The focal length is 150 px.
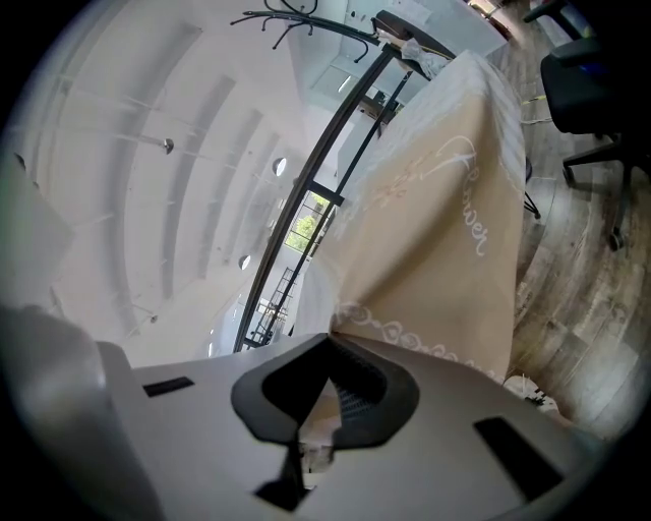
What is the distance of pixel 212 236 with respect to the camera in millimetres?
3835

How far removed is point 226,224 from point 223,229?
185 mm

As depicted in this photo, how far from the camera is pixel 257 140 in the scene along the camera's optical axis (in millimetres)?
3425

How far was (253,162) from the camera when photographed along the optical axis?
3819 millimetres

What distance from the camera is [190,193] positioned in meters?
2.517

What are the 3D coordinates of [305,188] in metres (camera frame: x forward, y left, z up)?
(0.816, 0.129, 0.393)

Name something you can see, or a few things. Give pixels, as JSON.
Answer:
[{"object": "tablecloth", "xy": [436, 244]}]

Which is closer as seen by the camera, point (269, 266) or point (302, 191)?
point (302, 191)

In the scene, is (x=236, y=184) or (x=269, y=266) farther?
(x=236, y=184)

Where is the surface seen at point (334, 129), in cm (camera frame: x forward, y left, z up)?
(70.6, -3.1, 71.6)

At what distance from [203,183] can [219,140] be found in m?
1.022

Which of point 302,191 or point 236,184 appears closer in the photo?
point 302,191

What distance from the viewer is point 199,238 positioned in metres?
3.407

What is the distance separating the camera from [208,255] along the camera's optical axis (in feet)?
12.874

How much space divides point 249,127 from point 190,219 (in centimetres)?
268.5

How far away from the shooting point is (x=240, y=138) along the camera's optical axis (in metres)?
2.912

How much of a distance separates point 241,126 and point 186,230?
2.796m

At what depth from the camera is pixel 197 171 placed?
2388mm
